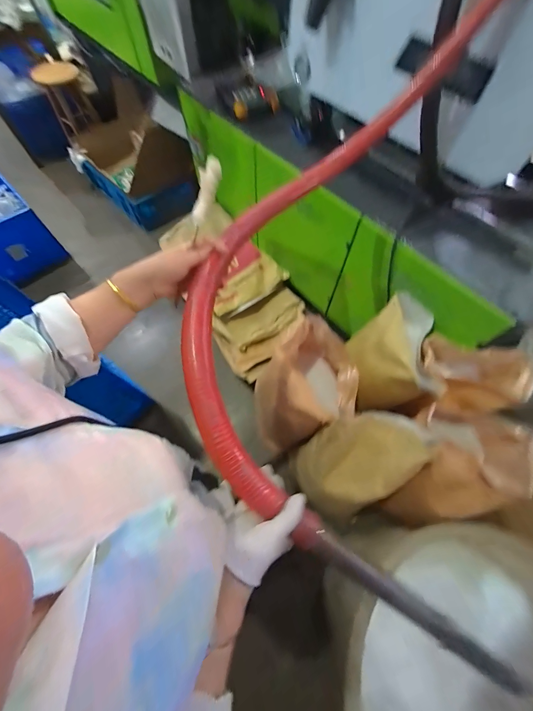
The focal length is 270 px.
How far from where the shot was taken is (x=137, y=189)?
1.81m

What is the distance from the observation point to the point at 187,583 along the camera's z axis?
236 mm

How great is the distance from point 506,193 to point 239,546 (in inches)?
53.92

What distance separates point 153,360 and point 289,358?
1.22m

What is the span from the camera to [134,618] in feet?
0.65

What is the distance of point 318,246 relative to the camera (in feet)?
4.82

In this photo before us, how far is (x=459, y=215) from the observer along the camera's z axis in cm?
99.5

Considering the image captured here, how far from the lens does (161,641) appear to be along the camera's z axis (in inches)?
8.02

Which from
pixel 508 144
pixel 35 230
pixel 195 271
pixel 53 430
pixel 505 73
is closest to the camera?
pixel 53 430

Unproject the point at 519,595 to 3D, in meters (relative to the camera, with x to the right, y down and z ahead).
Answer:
(0.710, 0.665, 0.766)

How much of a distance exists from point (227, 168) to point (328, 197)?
64.0 centimetres

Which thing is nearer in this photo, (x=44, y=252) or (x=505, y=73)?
(x=505, y=73)

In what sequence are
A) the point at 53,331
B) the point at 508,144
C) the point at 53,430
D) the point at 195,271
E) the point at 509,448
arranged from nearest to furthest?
the point at 53,430, the point at 53,331, the point at 195,271, the point at 508,144, the point at 509,448

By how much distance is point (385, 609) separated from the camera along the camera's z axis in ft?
4.79

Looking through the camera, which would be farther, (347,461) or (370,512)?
(370,512)

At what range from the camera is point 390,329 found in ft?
3.13

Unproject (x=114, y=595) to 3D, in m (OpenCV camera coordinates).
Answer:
(-0.100, 0.158, 0.195)

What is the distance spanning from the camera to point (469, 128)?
0.70 m

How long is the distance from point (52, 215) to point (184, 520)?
2.47 meters

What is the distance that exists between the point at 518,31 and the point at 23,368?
1101 mm

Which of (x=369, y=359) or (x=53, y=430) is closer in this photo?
(x=53, y=430)

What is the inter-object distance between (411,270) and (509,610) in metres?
1.01

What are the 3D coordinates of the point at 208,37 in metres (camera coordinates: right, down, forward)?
(-0.291, -1.624, 1.312)
